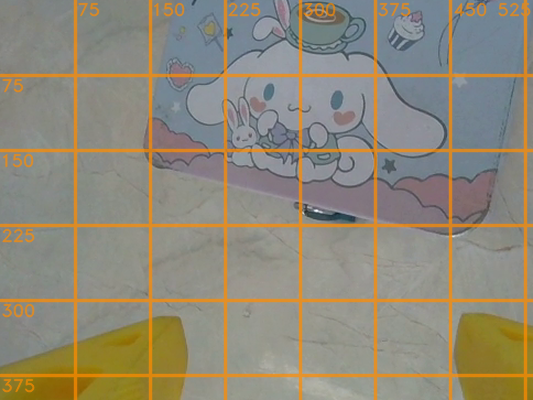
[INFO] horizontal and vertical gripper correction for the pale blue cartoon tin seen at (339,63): right 1.0 centimeters, up 3.3 centimeters
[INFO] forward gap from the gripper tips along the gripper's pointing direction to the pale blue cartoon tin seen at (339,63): 11.9 centimeters
